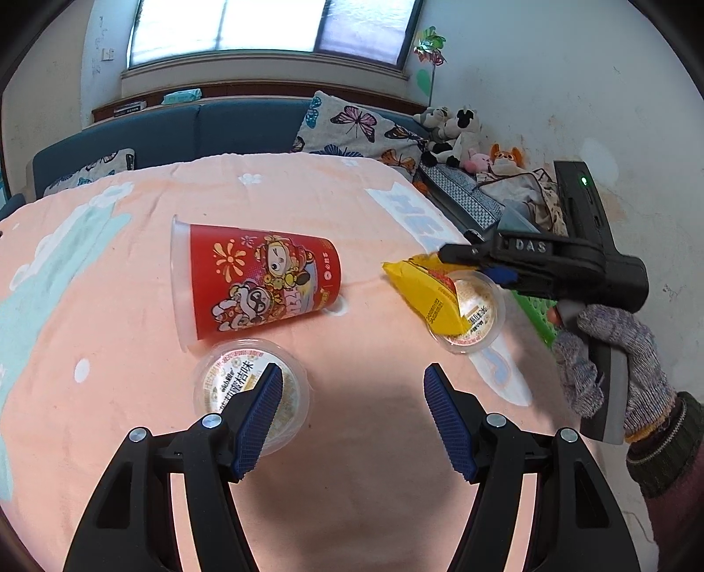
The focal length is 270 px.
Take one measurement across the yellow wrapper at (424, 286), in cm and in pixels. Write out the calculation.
Actual size ≈ 6.1 cm
Edges: (423, 254), (427, 322)
Size in pixels = √((427 − 423)² + (322 − 254)²) = 68 px
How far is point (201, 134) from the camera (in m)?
0.871
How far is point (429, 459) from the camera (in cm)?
15.2
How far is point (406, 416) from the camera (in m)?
0.172
